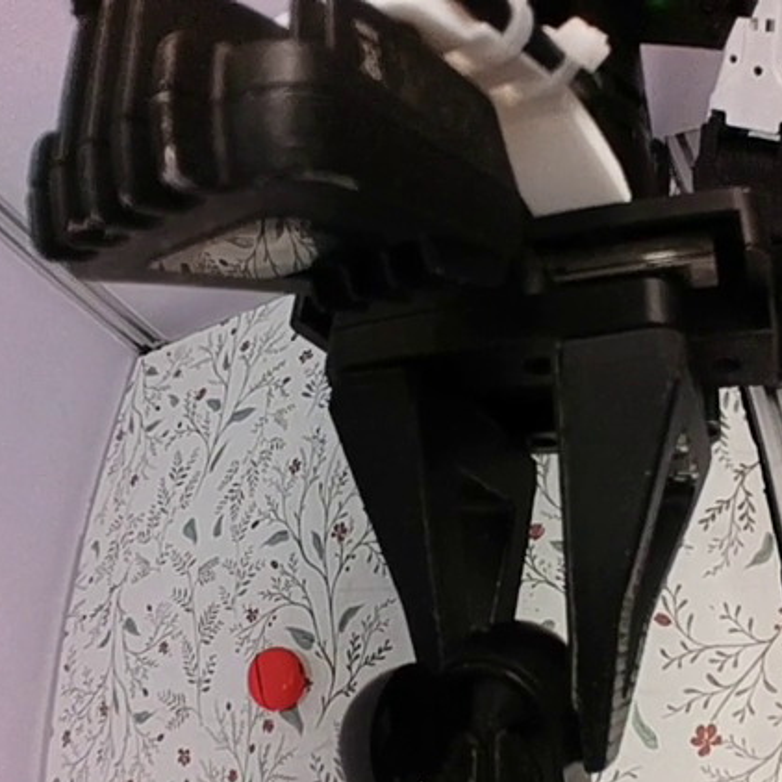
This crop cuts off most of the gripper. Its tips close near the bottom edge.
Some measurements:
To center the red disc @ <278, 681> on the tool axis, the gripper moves 15.4 centimetres to the left and 26.1 centimetres down.
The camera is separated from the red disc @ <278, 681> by 42.8 centimetres.
